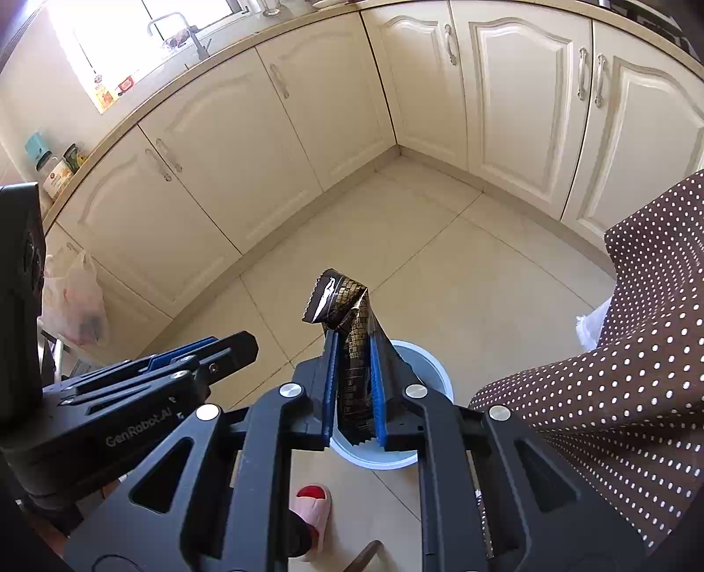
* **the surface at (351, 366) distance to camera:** 0.11 m
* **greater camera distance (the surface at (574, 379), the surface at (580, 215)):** The surface at (580, 215)
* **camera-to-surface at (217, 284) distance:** 1.03 m
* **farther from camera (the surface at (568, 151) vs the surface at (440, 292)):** The surface at (440, 292)
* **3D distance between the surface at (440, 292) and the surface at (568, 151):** 0.58 m
